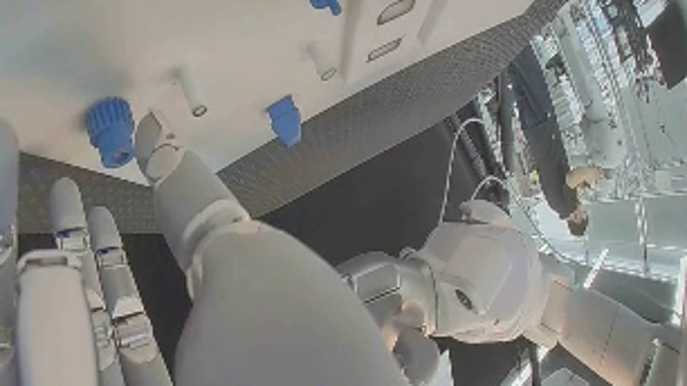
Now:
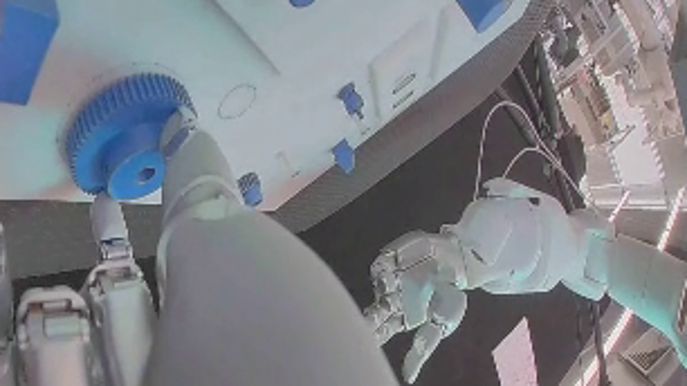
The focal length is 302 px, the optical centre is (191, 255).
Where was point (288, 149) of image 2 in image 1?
[198, 66]
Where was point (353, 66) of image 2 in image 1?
out of view
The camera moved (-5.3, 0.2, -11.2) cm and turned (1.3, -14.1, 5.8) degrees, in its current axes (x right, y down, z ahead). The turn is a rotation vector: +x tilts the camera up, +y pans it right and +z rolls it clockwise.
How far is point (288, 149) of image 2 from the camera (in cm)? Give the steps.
In image 1: (198, 66)
Lens distortion: too large to triangulate
Depth ~ 24.3 cm
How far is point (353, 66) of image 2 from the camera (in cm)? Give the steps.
In image 1: out of view, so can't triangulate
Depth ~ 16.8 cm
